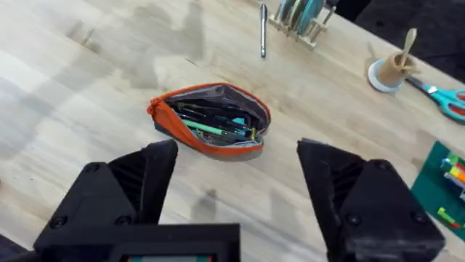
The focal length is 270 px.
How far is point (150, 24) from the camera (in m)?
0.595
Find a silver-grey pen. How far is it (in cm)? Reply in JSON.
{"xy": [264, 10], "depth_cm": 63.8}
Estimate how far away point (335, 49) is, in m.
0.645
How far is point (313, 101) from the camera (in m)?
0.596
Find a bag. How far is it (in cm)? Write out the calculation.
Location: (215, 102)
Edges: (161, 96), (261, 136)
Span in pixels = √((261 - 161)² + (136 - 96)²) = 108 px
Physical span ≈ 20.9 cm
Depth = focal length × physical span / span in pixels = 270 × 20.9 / 108 = 52.2 cm
